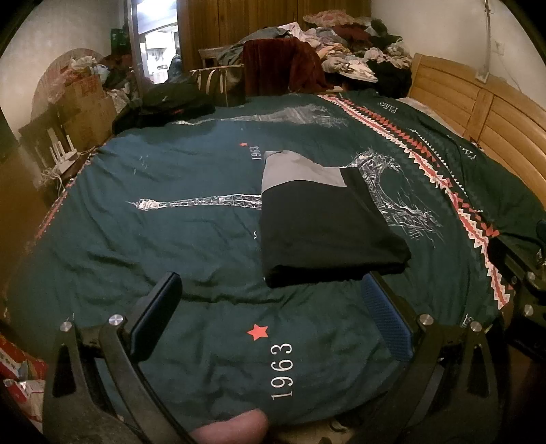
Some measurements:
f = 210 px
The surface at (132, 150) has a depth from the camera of 60 cm.
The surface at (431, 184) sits 47 cm from the camera.
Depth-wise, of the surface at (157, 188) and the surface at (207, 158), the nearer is the surface at (157, 188).
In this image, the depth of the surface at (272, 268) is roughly 30 cm.
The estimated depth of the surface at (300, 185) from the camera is 42 cm.
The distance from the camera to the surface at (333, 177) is 48 cm.
